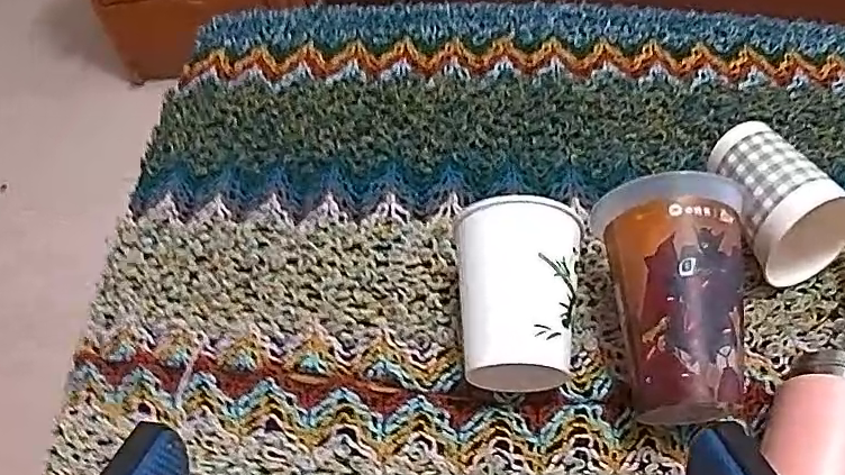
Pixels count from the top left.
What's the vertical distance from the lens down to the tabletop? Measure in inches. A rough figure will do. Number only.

14

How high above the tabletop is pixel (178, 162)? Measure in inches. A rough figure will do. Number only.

0

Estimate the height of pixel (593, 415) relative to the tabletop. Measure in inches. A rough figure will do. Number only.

0

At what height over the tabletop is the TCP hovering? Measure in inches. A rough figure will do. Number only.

9

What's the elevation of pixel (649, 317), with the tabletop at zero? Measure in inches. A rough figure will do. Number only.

2

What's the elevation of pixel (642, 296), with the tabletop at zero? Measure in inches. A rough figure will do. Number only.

2

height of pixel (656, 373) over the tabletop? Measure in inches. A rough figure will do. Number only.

2

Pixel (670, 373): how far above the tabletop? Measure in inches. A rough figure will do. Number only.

2

